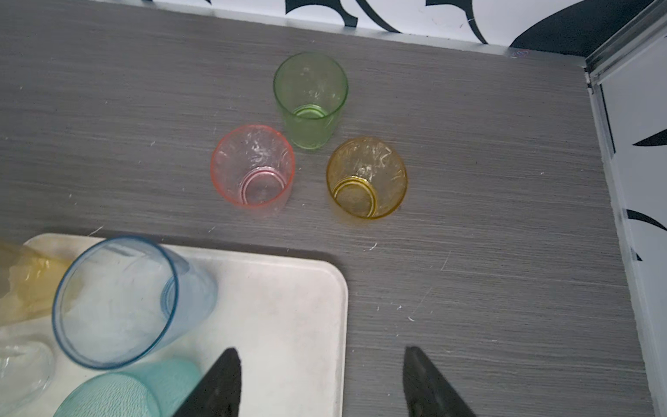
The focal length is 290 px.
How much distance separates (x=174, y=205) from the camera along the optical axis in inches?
14.36

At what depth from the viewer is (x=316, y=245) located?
0.364 meters

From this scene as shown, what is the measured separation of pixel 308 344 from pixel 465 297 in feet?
0.642

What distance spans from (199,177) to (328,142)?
17.6 centimetres

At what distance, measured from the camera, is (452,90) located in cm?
44.2

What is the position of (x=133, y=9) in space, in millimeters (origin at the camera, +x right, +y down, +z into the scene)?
(-314, -290, 435)

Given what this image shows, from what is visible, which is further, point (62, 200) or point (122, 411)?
point (62, 200)

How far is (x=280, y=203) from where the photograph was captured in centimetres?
32.0

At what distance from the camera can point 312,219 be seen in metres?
0.373

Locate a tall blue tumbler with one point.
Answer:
(115, 301)

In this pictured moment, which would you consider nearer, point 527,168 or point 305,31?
point 527,168

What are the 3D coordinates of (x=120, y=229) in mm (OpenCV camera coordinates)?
(-260, 24, 352)

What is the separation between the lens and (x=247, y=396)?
318 millimetres

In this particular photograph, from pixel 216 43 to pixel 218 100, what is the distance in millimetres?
94

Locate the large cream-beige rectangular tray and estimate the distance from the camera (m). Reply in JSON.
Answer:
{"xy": [285, 291], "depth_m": 0.347}

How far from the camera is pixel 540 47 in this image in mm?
493

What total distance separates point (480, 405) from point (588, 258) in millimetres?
229

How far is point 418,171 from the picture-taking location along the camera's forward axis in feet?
1.317

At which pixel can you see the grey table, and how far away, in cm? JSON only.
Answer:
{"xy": [488, 248], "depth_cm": 38.0}

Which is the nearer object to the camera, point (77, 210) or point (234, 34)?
point (77, 210)
